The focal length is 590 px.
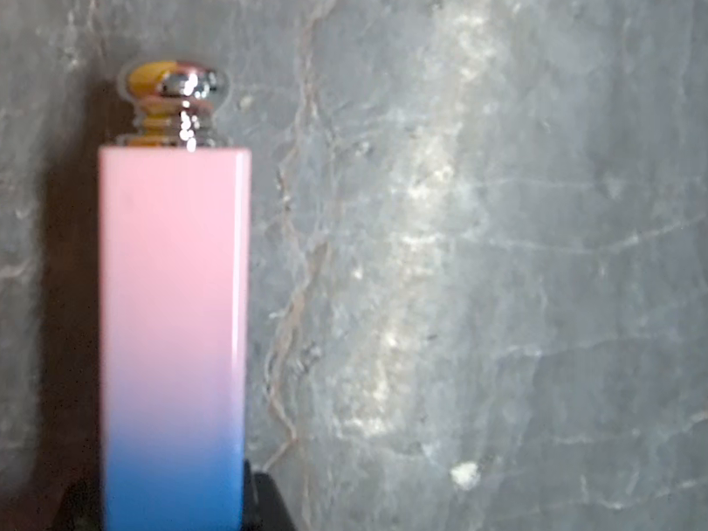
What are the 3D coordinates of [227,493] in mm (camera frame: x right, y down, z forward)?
(-17, 28, 81)

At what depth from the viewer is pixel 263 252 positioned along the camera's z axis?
98 millimetres

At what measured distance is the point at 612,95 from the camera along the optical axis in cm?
11.4

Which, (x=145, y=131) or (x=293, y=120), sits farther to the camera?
(x=293, y=120)

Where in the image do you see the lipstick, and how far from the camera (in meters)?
(172,346), 0.075 meters

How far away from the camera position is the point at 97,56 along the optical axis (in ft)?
0.268

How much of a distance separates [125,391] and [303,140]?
1.82 inches

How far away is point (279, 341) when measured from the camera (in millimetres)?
102

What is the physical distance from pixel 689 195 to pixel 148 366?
0.097 meters

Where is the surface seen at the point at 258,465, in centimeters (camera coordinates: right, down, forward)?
(-1.7, 3.1, 10.5)

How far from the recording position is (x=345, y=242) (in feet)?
0.336

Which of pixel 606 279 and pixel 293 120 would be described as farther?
pixel 606 279

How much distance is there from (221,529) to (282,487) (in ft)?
0.084

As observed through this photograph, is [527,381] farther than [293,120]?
Yes

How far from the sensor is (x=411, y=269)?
10.8 cm

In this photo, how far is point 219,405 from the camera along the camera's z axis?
0.079 m

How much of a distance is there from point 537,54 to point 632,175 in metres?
0.026

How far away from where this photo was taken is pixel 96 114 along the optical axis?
0.273 ft
